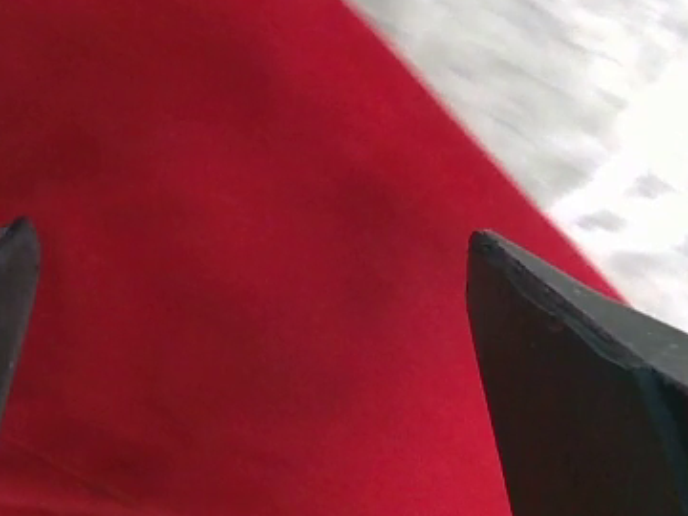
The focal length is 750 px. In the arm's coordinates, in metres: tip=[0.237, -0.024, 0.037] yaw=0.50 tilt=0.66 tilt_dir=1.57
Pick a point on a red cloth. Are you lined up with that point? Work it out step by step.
Red cloth: pixel (86, 50)
Going straight down, the gripper lands at: (214, 200)
Error right in the image ~ -0.026 m
Error up in the image ~ 0.036 m
Image right, in the arm's axes = (cos(yaw), sin(yaw)) = (cos(0.50), sin(0.50)) = (0.878, 0.479)
Image up, in the arm's axes = (-sin(yaw), cos(yaw)) = (-0.479, 0.878)
Move = error right * image right + error up * image up = -0.026 * (0.878, 0.479) + 0.036 * (-0.479, 0.878) = (-0.040, 0.019) m
New position = tip + move = (0.237, -0.024) + (-0.040, 0.019) = (0.197, -0.005) m
Distance to move = sqrt((-0.040)**2 + 0.019**2) = 0.044 m
Lined up (within 0.02 m)? 0.044 >= 0.02, so no
